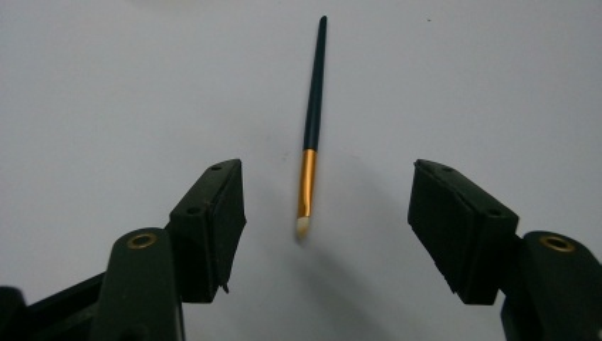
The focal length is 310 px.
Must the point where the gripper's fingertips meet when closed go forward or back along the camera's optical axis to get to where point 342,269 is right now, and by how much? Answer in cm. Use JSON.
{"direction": "forward", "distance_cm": 2.5}

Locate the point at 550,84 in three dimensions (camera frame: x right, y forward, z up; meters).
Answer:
(0.158, 0.194, 0.054)

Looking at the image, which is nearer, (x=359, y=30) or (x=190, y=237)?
(x=190, y=237)

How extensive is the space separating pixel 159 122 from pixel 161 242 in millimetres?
119

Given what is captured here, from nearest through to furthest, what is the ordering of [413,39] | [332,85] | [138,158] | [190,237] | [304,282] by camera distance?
1. [190,237]
2. [304,282]
3. [138,158]
4. [332,85]
5. [413,39]

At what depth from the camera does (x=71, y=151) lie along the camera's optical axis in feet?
0.52

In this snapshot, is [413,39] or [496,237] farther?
[413,39]

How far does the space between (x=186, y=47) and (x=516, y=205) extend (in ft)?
0.69

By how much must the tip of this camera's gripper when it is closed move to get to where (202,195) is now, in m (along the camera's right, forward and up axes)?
(-0.033, -0.036, 0.000)

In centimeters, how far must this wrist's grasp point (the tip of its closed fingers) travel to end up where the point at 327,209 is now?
3.9

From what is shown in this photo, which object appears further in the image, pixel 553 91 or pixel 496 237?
pixel 553 91

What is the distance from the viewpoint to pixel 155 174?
0.507ft

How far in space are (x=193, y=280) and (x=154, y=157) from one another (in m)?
0.11

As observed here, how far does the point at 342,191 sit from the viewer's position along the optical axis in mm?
154

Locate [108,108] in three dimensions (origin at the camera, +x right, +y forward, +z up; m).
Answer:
(-0.108, 0.172, 0.035)

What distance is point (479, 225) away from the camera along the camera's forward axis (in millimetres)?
71

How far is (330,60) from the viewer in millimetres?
194

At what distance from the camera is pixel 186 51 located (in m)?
0.19

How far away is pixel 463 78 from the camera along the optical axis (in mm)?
193

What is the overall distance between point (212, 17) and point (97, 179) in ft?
0.42

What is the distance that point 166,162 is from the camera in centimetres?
15.7

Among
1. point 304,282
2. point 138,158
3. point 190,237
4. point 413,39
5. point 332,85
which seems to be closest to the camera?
point 190,237

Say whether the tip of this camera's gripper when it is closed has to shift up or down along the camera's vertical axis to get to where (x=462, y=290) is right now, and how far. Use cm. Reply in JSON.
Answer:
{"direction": "down", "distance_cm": 2.4}

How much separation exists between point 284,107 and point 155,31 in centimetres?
10.6

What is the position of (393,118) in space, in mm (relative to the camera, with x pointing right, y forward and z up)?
(53, 176, 29)

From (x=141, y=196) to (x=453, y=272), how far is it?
0.14m

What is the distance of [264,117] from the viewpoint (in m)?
0.17
